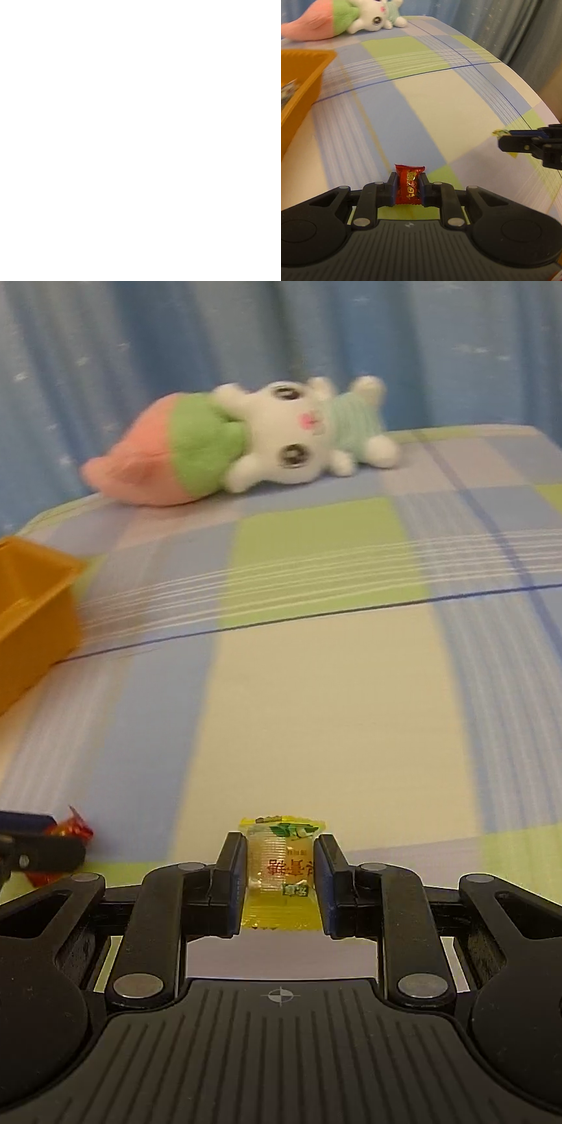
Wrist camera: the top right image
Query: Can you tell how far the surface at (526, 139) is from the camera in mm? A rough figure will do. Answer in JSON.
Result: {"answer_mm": 150}
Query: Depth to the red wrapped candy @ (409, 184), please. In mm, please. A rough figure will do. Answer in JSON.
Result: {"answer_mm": 148}
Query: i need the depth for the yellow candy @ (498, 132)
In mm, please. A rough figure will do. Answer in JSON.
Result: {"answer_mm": 184}
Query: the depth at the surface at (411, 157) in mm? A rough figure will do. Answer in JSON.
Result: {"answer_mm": 198}
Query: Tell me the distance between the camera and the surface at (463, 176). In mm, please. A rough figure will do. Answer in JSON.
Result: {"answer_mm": 198}
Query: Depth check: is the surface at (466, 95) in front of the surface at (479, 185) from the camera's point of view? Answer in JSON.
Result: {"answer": false}
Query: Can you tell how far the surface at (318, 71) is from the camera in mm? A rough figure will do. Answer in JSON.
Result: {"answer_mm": 157}
